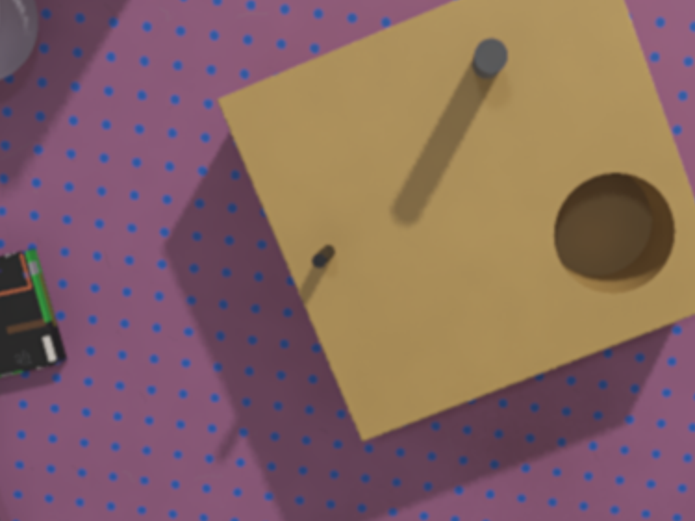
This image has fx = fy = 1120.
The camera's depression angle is 81°.
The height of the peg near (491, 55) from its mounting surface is 1.9 inches.
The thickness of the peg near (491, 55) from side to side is 0.4 inches.
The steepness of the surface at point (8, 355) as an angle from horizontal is 0°.
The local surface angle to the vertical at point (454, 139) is 90°.
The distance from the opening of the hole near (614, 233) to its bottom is 1.9 inches.
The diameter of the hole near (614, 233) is 1.7 inches.
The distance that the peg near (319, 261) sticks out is 1.1 inches.
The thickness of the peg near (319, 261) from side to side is 0.2 inches.
